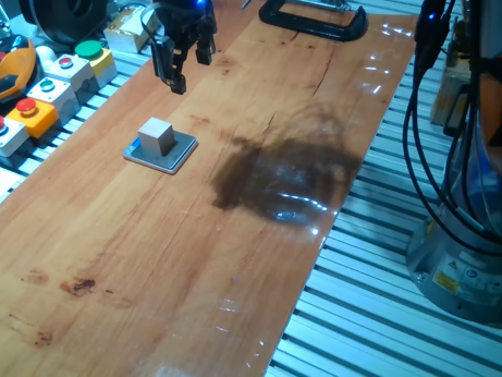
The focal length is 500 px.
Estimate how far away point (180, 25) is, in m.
0.73
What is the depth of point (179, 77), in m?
0.79
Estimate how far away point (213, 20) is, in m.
0.82
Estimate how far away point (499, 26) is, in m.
0.48
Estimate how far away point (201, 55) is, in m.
0.86
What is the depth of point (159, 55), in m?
0.74
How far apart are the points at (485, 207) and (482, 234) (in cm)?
3.6
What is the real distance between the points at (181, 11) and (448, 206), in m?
0.47
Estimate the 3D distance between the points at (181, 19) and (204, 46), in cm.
12.0
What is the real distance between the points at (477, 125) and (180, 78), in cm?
45.1
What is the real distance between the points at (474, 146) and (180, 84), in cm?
45.3
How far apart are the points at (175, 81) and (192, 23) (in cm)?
9.7
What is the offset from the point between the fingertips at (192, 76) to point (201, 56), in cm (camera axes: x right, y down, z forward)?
1.5, -3.9, 1.6
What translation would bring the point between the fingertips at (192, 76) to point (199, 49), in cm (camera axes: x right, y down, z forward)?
1.2, -4.8, 0.7
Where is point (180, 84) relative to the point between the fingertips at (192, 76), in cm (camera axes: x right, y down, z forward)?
-1.3, 2.2, -4.6
